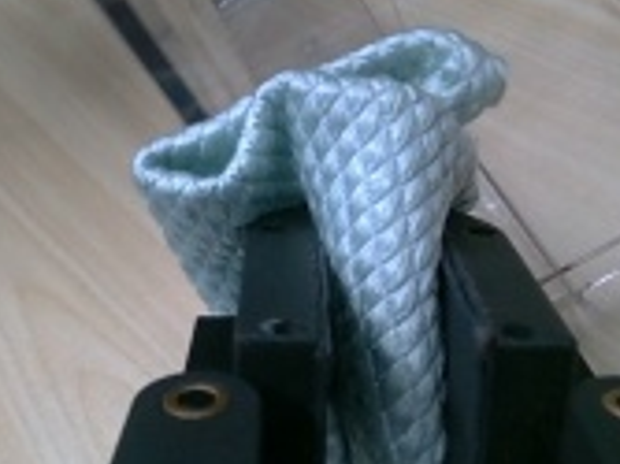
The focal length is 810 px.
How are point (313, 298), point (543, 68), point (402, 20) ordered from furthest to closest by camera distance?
point (402, 20), point (543, 68), point (313, 298)

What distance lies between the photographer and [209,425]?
0.066 metres

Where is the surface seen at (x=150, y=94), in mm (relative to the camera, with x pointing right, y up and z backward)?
(-52, 45, -260)

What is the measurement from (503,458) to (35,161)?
0.220 m

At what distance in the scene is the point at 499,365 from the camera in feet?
0.236

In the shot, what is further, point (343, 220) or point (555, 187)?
point (555, 187)

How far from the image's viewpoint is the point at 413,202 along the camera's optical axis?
89mm

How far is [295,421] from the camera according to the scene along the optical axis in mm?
74

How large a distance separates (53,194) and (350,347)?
18.3 centimetres

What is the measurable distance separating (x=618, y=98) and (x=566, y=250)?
4.4cm

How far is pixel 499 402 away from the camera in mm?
73

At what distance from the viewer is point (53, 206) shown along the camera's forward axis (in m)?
0.246

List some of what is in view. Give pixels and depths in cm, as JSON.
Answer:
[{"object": "pale blue-green cloth", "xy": [347, 187], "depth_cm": 9.1}]

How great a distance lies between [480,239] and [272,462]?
0.035 m

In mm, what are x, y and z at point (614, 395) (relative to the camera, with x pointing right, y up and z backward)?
(26, -14, -70)

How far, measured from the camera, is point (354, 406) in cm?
8.8

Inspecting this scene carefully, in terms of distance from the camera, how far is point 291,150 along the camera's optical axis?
0.322ft

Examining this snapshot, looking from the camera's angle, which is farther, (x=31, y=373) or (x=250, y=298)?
(x=31, y=373)
